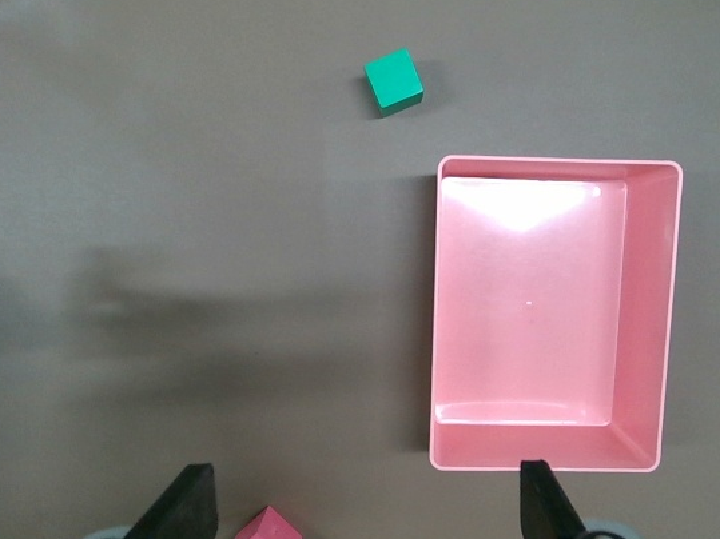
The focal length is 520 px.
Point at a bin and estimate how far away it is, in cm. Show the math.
Location: (663, 320)
Edge pixels: (434, 312), (671, 318)
Size in the image = sqrt((671 - 434)^2 + (318 - 312)^2) = 237 px
Actual size: about 25.8 cm
Distance from the camera = focal length * actual size / size in the image = 520 * 25.8 / 237 = 56.6 cm
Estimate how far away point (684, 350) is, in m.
0.63
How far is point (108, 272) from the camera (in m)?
0.62
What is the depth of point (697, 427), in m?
0.64
